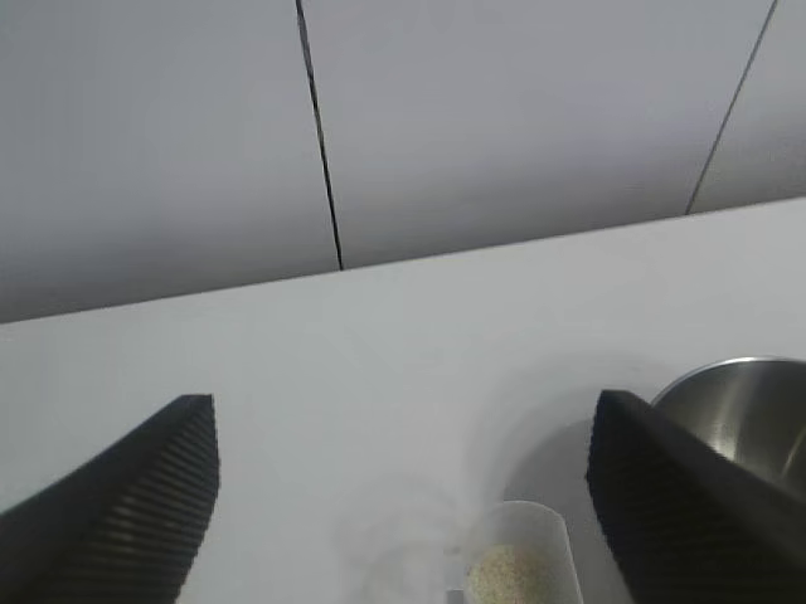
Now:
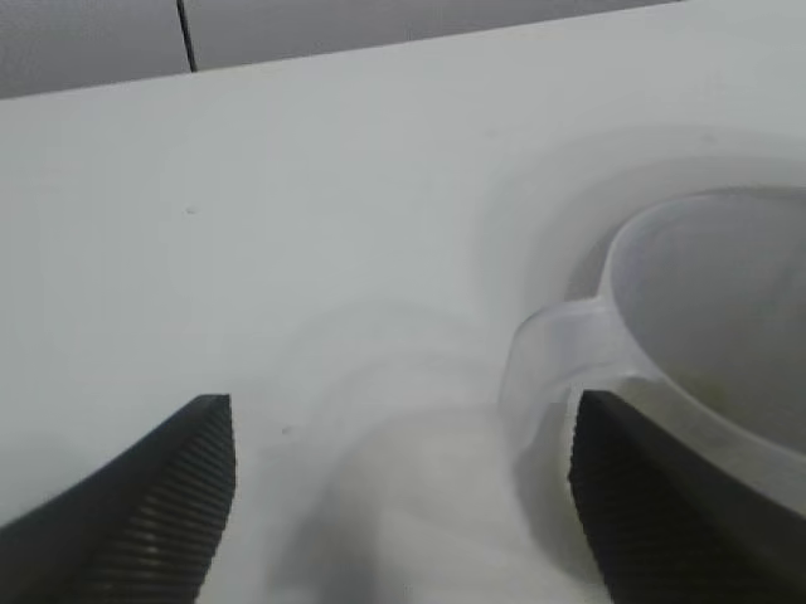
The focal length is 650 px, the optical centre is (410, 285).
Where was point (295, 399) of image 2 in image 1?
[345, 499]
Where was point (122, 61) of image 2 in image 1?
[269, 221]
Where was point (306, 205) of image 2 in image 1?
[366, 371]
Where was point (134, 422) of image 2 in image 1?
[272, 501]
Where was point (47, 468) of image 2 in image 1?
[236, 520]
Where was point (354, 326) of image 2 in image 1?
[380, 459]
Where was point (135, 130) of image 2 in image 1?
[277, 300]
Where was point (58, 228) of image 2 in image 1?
[237, 374]
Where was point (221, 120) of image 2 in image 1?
[325, 296]
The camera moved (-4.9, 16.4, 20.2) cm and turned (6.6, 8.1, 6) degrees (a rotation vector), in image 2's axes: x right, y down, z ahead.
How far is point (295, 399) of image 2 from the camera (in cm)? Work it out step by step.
Match in image 1: (345, 499)
Lens distortion: small
With the camera's turn undone = (345, 499) rotated by (-6.6, -8.1, -6) degrees = (274, 603)
Shift in y = 603 - 399 = 204 px
Pixels from centre = 603 - 285 = 318 px
Depth = (focal length * move down - pixels from centre * move ahead) / shift = (650 * 16.4 - 318 * 20.2) / 204 = (10660 - 6423.6) / 204 = 4236.4 / 204 = 20.8 cm
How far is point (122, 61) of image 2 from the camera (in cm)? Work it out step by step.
Match in image 1: (269, 221)
Lens distortion: small
With the camera's turn undone = (269, 221) rotated by (-6.6, -8.1, -6) degrees = (168, 316)
Shift in y = 316 - 61 = 255 px
Pixels from centre = 316 - 285 = 31 px
Depth = (focal length * move down - pixels from centre * move ahead) / shift = (650 * 16.4 - 31 * 20.2) / 255 = (10660 - 626.2) / 255 = 10033.8 / 255 = 39.3 cm
